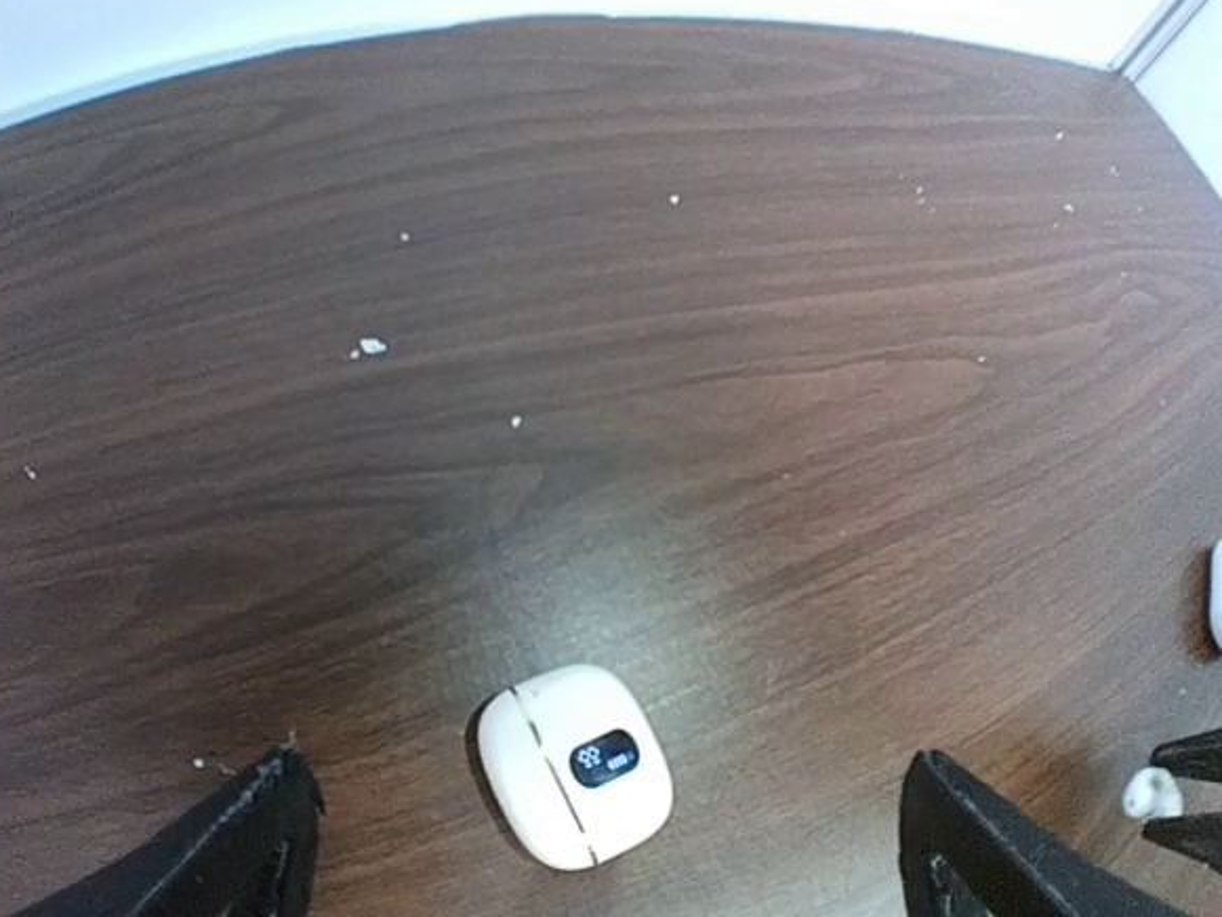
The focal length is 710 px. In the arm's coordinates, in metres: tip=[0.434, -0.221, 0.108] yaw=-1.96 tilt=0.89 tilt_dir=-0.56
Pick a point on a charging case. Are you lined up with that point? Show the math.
Charging case: pixel (571, 754)
Going straight down, the gripper lands at: (543, 778)
Offset right in the image ≈ 0.007 m
Offset up in the image ≈ 0.007 m
Image right, in the arm's axes = (cos(yaw), sin(yaw)) = (cos(-1.96), sin(-1.96)) = (-0.379, -0.925)
Image up, in the arm's axes = (-sin(yaw), cos(yaw)) = (0.925, -0.379)
Move = offset right × image right + offset up × image up = 0.007 × (-0.379, -0.925) + 0.007 × (0.925, -0.379) = (0.004, -0.009) m
New position = tip + move = (0.434, -0.221) + (0.004, -0.009) = (0.438, -0.230) m
Length of the move = √(0.004² + (-0.009)²) = 0.010 m
Lined up (within 0.02 m)? 0.010 < 0.02, so yes
